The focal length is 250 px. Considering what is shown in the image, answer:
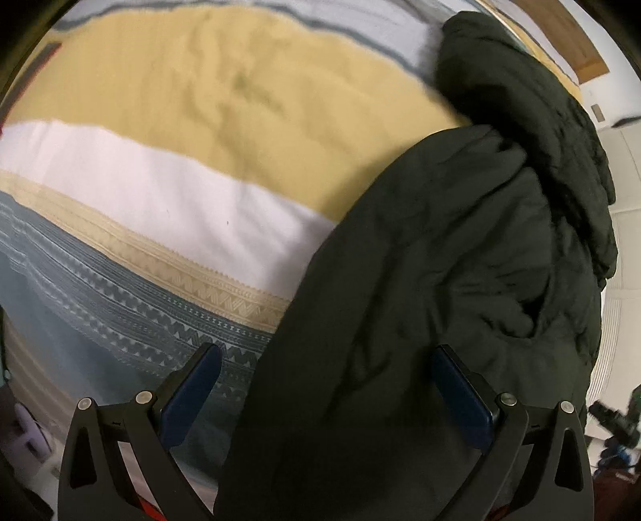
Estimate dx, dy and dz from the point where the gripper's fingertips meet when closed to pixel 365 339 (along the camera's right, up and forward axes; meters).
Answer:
(0.020, 0.002, -0.011)

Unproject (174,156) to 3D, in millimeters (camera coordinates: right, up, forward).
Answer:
(-92, 71, 118)

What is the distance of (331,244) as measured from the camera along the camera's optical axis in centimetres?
12.9

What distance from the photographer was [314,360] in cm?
11.3

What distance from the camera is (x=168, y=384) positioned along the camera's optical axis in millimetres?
70

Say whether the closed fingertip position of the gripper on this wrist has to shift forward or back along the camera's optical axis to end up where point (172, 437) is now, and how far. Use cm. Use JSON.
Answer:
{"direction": "back", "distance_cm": 7.7}

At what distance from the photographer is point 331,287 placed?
0.405 feet

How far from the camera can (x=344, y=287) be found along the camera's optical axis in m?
0.124

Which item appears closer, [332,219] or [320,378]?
[320,378]

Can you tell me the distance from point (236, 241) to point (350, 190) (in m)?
0.074

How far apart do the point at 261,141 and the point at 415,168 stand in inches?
3.72

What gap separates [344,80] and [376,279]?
0.157 metres

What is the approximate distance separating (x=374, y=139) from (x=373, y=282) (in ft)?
0.332

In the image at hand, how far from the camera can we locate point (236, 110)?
131 mm

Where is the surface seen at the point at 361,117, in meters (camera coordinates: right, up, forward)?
(0.026, 0.112, 0.151)

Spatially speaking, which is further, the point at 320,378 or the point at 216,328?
the point at 216,328

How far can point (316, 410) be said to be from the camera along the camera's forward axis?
10.4 centimetres

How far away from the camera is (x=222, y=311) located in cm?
13.3

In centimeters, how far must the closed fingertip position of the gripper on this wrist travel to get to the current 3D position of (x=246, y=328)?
4.7

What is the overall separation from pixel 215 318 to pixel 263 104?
0.142 m

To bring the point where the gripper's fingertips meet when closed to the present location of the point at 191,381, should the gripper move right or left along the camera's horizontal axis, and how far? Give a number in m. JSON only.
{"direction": "left", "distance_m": 0.050}

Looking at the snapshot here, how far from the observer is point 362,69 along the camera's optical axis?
15.5 cm

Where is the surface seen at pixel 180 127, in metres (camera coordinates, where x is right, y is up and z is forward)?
(-0.095, 0.096, 0.120)

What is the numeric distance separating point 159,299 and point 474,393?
163 mm
